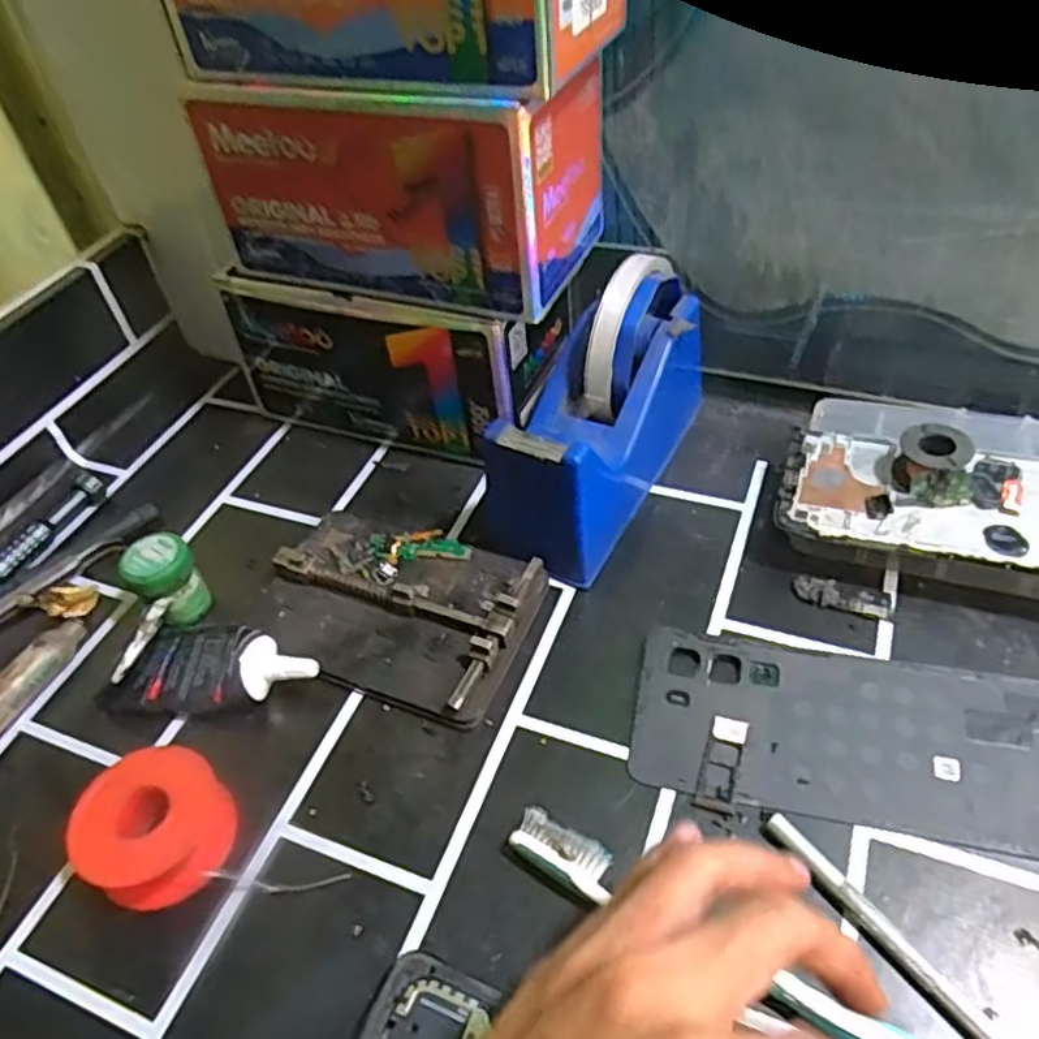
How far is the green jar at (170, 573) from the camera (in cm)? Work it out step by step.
Edge pixels: (130, 544), (207, 613)
True size ~ 5.0 cm
Size in the image = sqrt((207 - 130)**2 + (613 - 544)**2) = 103 px
Focal length ~ 790 px
Depth = focal length * true size / size in the image = 790 * 5.0 / 103 = 38.3 cm
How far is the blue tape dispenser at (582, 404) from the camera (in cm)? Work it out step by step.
Edge pixels: (671, 266), (494, 549)
True size ~ 16.9 cm
Size in the image = sqrt((671 - 494)**2 + (549 - 266)**2) = 334 px
Depth = focal length * true size / size in the image = 790 * 16.9 / 334 = 40.0 cm
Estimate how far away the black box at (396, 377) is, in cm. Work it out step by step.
Edge pixels: (221, 300), (573, 322)
True size ~ 20.3 cm
Size in the image = sqrt((573 - 221)**2 + (322 - 300)**2) = 353 px
Depth = focal length * true size / size in the image = 790 * 20.3 / 353 = 45.4 cm
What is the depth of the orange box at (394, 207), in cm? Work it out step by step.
Edge pixels: (218, 207), (601, 183)
True size ~ 18.8 cm
Size in the image = sqrt((601 - 218)**2 + (207 - 183)**2) = 384 px
Depth = focal length * true size / size in the image = 790 * 18.8 / 384 = 38.7 cm
